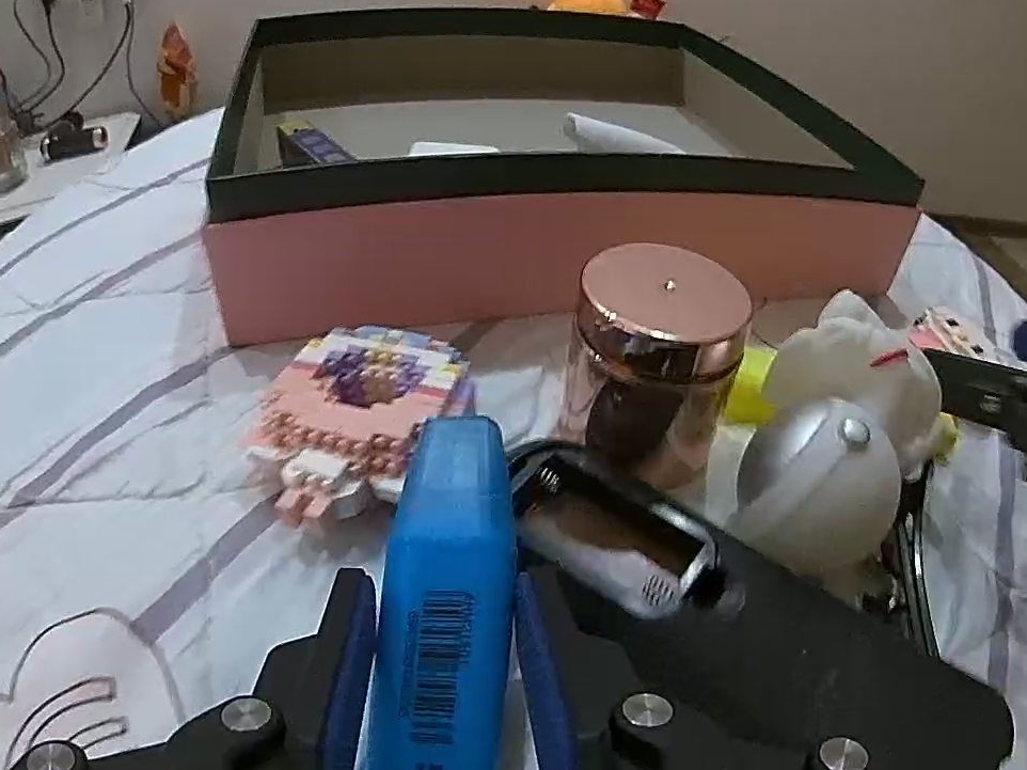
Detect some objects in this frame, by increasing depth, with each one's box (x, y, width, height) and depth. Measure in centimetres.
- white plush toy: [762, 290, 182, 187], 13.4 cm
- rose gold jar: [556, 243, 197, 245], 14.2 cm
- colorful building block toy: [247, 326, 227, 198], 15.3 cm
- pink cardboard box: [204, 10, 717, 336], 17.9 cm

